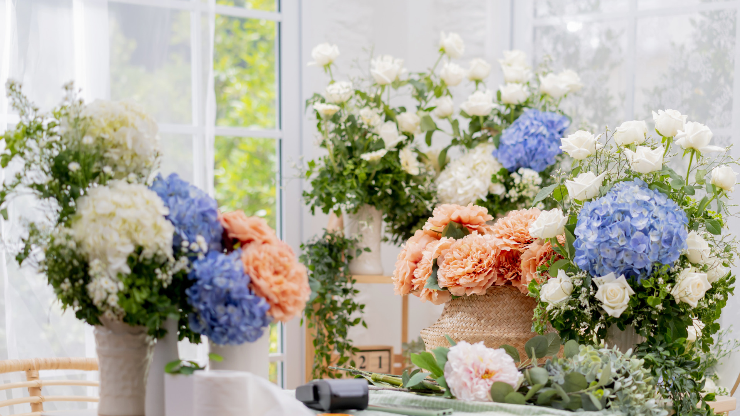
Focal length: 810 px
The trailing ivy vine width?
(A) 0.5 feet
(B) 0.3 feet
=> A
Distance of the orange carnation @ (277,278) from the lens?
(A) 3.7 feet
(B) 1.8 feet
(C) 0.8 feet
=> A
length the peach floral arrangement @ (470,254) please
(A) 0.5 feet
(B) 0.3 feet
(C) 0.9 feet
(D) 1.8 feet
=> C
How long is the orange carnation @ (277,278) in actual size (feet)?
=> 0.4 feet
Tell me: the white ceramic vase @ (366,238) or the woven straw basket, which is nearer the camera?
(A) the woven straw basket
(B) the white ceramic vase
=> A
